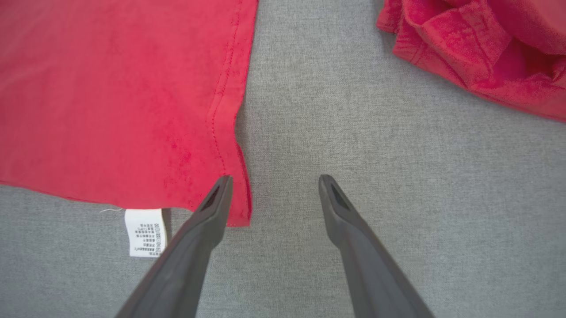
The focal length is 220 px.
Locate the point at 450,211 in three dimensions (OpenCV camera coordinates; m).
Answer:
(0.103, 0.033, 0.129)

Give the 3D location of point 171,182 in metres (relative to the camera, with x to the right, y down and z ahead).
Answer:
(-0.070, 0.016, 0.137)

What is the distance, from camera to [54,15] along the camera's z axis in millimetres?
177

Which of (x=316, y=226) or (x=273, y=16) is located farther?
(x=273, y=16)

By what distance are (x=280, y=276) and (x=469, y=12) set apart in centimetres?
17.4

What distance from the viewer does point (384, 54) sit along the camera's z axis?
14.7 centimetres

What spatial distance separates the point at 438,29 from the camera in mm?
107

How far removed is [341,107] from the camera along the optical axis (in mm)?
141

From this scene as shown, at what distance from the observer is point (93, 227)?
143 mm

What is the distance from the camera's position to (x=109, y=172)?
0.143 metres

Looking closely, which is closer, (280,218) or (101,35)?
(280,218)

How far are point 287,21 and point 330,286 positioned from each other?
183 mm

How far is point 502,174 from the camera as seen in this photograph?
0.421 ft

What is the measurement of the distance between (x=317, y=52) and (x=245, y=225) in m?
0.125

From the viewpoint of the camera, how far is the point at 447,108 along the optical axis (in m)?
0.137

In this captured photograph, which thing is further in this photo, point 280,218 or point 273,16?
point 273,16

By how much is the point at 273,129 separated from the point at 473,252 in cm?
14.5

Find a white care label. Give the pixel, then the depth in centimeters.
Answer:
(145, 232), 13.4 centimeters
